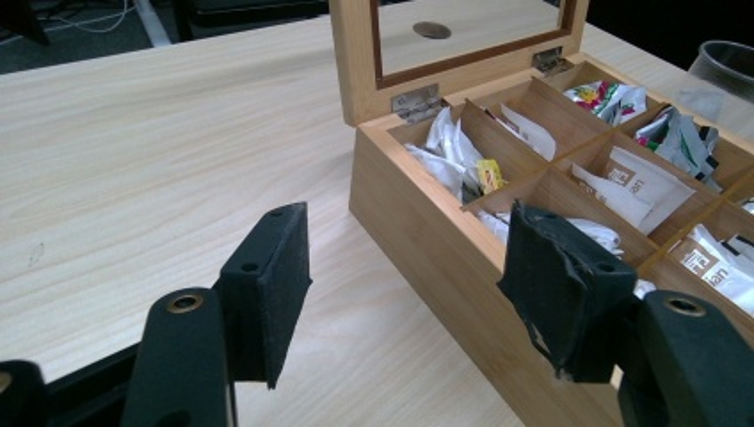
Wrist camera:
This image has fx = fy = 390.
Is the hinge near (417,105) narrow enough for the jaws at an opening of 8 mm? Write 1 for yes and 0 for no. 0
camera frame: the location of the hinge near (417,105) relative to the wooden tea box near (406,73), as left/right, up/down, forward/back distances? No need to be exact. right 7 mm, down 17 mm, forward 8 mm
